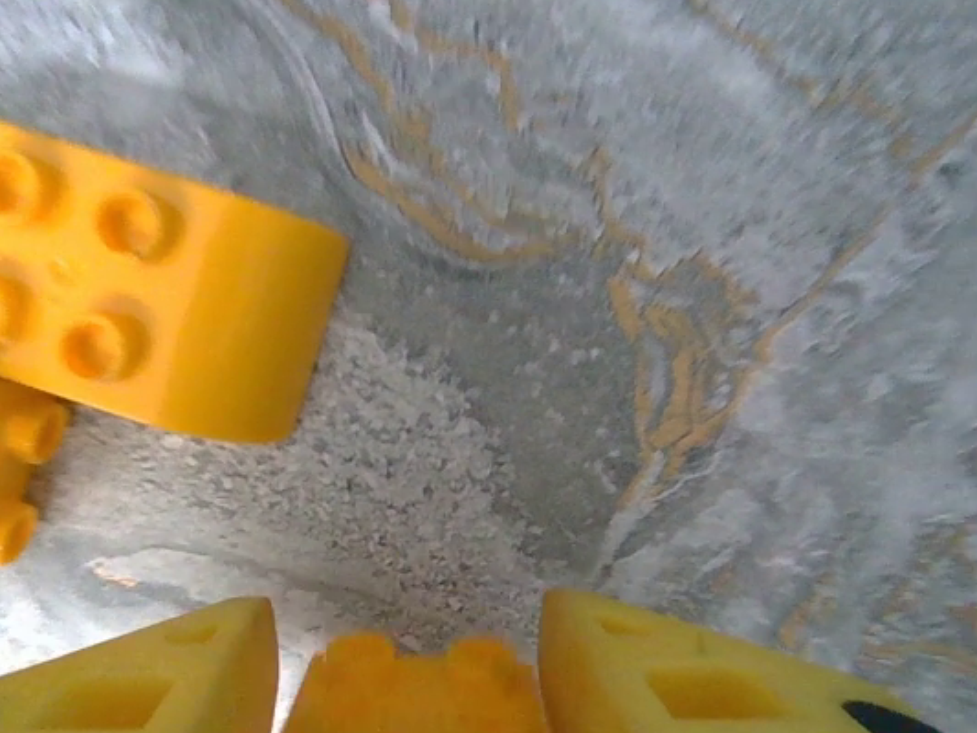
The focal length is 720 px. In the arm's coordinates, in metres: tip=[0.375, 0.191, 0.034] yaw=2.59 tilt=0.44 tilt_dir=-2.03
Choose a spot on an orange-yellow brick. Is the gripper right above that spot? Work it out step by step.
Orange-yellow brick: at (385, 724)
Spot straight below the gripper: (414, 586)
Error right in the image ≈ -0.003 m
Error up in the image ≈ -0.009 m
Image right, in the arm's axes = (cos(yaw), sin(yaw)) = (cos(2.59), sin(2.59)) = (-0.852, 0.524)
Image up, in the arm's axes = (-sin(yaw), cos(yaw)) = (-0.524, -0.852)
Move = error right × image right + error up × image up = -0.003 × (-0.852, 0.524) + (-0.009) × (-0.524, -0.852) = (0.007, 0.006) m
Goal = tip + move = (0.375, 0.191) + (0.007, 0.006) = (0.382, 0.197) m
Distance to move = √(0.007² + 0.006²) = 0.009 m
Lined up (within 0.02 m)? 0.009 < 0.02, so yes
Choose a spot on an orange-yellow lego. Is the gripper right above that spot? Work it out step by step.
Orange-yellow lego: at (66, 270)
Spot straight below the gripper: (414, 586)
Error right in the image ≈ -0.042 m
Error up in the image ≈ 0.048 m
Image right, in the arm's axes = (cos(yaw), sin(yaw)) = (cos(2.59), sin(2.59)) = (-0.852, 0.524)
Image up, in the arm's axes = (-sin(yaw), cos(yaw)) = (-0.524, -0.852)
Move = error right × image right + error up × image up = -0.042 × (-0.852, 0.524) + 0.048 × (-0.524, -0.852) = (0.011, -0.063) m
Goal = tip + move = (0.375, 0.191) + (0.011, -0.063) = (0.386, 0.128) m
Distance to move = √(0.011² + (-0.063)²) = 0.064 m
Lined up (within 0.02 m)? 0.064 ≥ 0.02, so no
